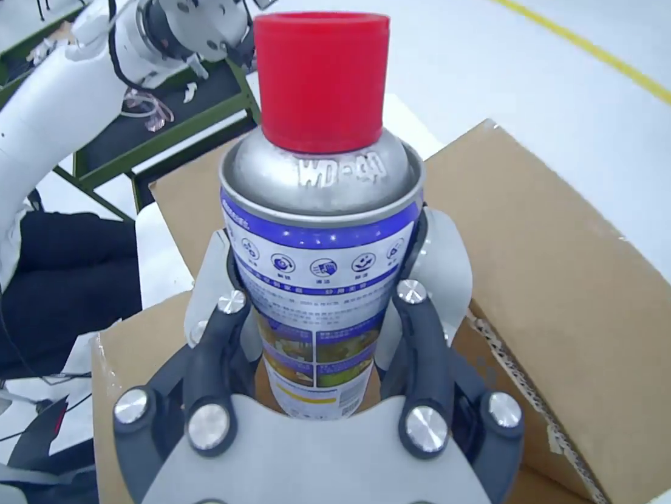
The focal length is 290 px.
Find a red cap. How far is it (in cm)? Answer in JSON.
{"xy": [320, 64], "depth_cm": 6.2}
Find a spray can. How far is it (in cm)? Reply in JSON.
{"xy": [323, 191], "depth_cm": 7.1}
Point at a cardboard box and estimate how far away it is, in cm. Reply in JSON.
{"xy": [617, 376], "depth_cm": 17.7}
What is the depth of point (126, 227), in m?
0.734
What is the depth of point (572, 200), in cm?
22.3
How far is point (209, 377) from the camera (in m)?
0.067
